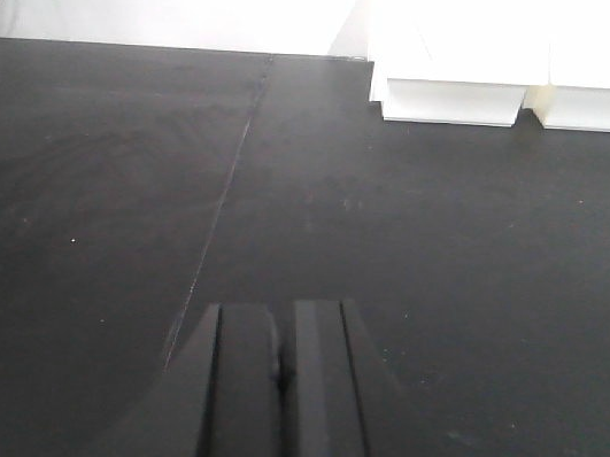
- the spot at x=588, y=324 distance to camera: 0.35m.
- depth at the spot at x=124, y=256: 0.38m.
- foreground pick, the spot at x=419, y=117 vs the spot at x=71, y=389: The spot at x=71, y=389.
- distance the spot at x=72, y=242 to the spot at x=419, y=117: 0.36m.
